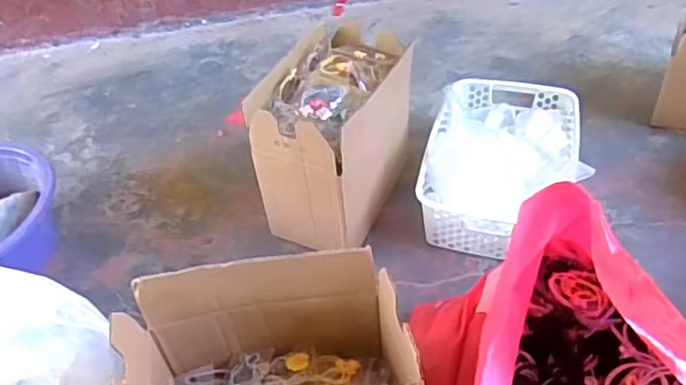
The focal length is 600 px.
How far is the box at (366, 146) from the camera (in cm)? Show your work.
Endpoints: (321, 24), (321, 250)
Physical size ~ 31.6 cm
Size in the image = 250 - 24 = 226 px
Distance from the camera = focal length * physical size / size in the image = 600 * 31.6 / 226 = 83.9 cm
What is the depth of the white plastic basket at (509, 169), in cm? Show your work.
Endpoints: (498, 79), (498, 259)
Physical size ~ 25.9 cm
Size in the image = 259 - 79 = 180 px
Distance from the camera = focal length * physical size / size in the image = 600 * 25.9 / 180 = 86.3 cm
